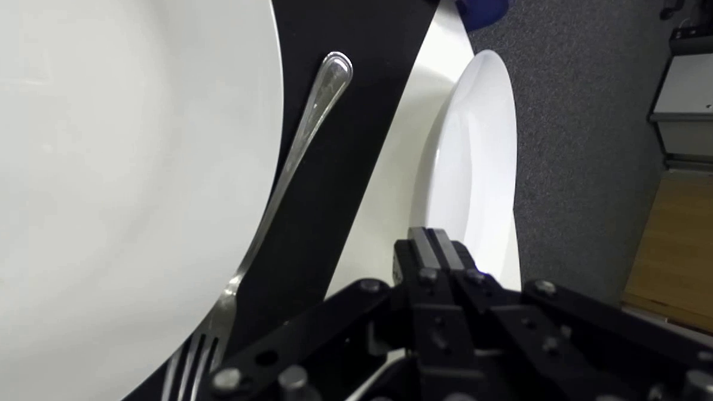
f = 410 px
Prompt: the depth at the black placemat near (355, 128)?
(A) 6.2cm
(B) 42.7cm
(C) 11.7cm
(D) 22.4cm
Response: (D)

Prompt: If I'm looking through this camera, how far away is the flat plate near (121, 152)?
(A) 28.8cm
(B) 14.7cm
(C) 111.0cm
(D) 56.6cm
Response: (B)

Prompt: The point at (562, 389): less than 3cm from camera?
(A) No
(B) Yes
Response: (A)

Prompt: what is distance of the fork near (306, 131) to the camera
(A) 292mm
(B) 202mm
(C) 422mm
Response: (B)

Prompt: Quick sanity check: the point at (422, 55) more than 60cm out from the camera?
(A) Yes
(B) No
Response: (B)

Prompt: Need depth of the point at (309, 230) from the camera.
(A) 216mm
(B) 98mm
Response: (A)

